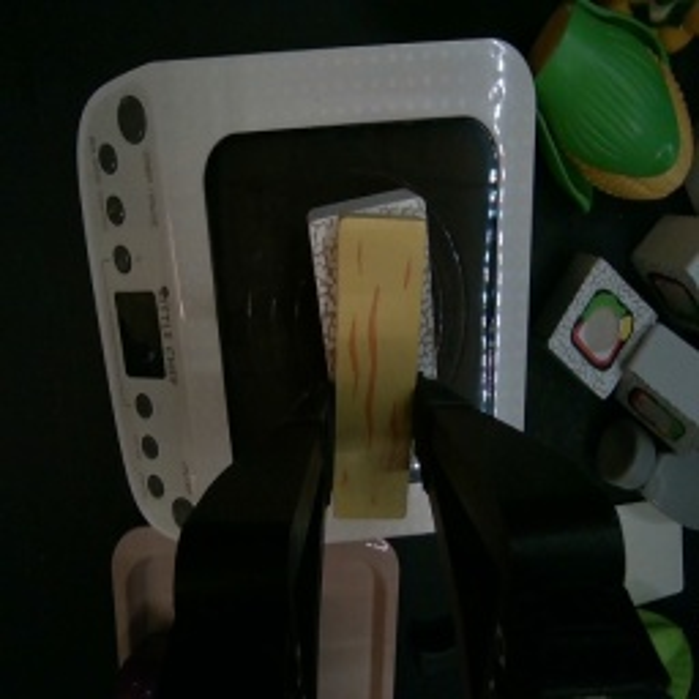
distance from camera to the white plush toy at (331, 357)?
I'd need a view that shows the white plush toy, and this one doesn't.

What's the distance to the white stove at (165, 315) from the camera position?
7.1 inches.

I'm trying to figure out if pixel (208, 247) or the egg sushi at (380, 356) is closer to the camera. Which?
The egg sushi at (380, 356).

quick q: pixel (342, 391) under 3 inches from the cam? (Y/N)
N.

Along the viewing direction, how far away is pixel (353, 25)?
7.8 inches.

